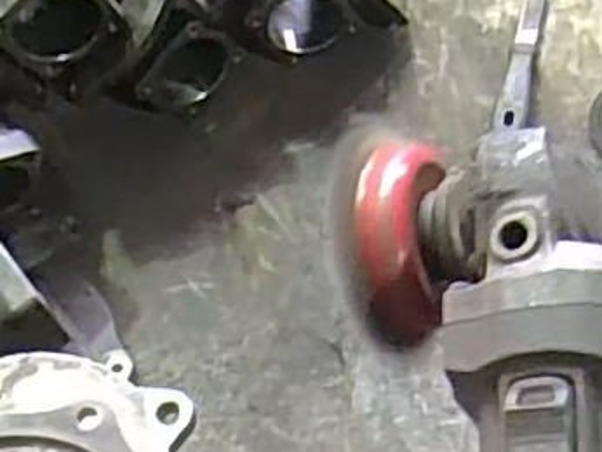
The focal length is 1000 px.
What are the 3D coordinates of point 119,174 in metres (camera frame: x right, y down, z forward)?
(-0.148, -0.042, 0.848)

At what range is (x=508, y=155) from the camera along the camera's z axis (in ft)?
0.970

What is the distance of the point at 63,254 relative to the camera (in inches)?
30.79

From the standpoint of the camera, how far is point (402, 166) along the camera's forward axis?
0.320 meters

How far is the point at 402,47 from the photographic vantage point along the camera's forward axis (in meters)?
0.875

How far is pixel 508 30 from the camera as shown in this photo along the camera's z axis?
34.52 inches

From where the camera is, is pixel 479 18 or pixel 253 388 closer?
pixel 253 388

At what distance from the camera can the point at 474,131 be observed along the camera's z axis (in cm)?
82.1

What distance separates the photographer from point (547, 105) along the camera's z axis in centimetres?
83.6

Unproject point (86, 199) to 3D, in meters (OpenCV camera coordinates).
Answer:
(-0.175, -0.022, 0.845)

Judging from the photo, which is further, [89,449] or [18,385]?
[18,385]

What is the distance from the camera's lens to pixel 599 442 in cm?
25.4

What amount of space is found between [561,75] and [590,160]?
9.0 cm

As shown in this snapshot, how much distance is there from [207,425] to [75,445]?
25.6cm

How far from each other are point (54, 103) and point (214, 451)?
0.319m

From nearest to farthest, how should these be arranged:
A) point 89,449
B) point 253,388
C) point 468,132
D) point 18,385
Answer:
point 89,449 < point 18,385 < point 253,388 < point 468,132

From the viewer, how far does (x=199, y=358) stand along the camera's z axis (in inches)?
29.42

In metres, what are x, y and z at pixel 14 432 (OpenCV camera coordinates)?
(-0.129, 0.094, 0.469)

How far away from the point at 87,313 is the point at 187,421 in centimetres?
22.5

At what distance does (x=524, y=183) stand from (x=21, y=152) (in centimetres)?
49.8

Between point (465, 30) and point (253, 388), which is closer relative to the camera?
point (253, 388)

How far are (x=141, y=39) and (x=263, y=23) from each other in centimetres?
10.9

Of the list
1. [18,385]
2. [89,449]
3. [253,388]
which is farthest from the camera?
[253,388]
